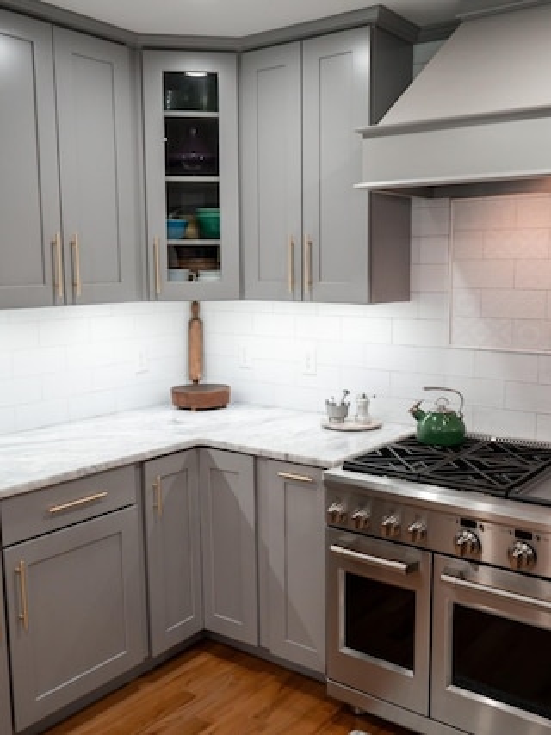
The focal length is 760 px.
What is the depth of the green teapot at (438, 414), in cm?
282.6
